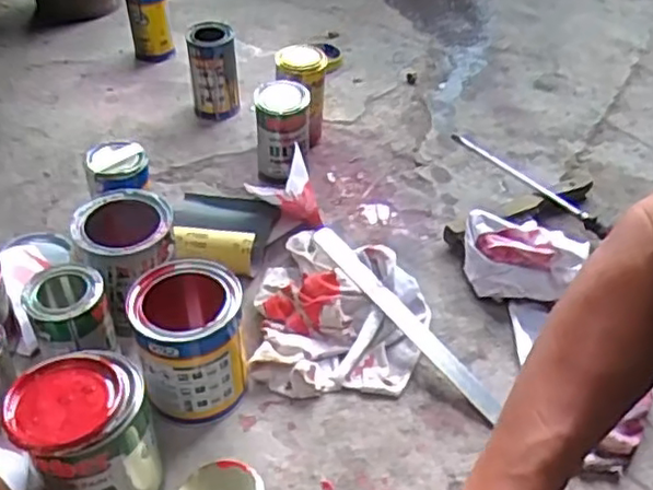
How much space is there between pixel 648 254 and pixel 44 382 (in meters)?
0.46

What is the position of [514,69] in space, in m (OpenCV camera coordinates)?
(0.325, -0.303, 1.215)

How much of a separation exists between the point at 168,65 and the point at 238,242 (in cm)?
47.1

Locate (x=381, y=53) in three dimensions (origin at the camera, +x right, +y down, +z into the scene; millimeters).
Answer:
(97, -340, 1247)

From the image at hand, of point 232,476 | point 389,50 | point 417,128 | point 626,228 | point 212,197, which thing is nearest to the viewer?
point 626,228

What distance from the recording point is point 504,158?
1.02 metres

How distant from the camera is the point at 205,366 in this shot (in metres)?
0.65

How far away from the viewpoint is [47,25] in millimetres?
1263

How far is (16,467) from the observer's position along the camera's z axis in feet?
2.03

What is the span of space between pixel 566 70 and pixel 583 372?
3.039 feet

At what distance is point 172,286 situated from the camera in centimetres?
67.8

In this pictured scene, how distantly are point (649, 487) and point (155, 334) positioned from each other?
48.4cm

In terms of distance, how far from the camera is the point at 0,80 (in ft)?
3.59

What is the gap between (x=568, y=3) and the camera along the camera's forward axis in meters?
1.42

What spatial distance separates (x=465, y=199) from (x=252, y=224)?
290mm

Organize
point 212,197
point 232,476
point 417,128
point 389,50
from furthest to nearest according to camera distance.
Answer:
1. point 389,50
2. point 417,128
3. point 212,197
4. point 232,476

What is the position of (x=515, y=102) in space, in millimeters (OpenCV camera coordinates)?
(306, -231, 1139)

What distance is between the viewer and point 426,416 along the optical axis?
0.70 meters

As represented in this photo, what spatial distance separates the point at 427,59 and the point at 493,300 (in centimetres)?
57.9

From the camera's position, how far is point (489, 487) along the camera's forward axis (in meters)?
0.41

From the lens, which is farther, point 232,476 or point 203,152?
point 203,152

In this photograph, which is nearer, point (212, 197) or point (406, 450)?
point (406, 450)

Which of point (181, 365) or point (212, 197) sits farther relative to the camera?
point (212, 197)
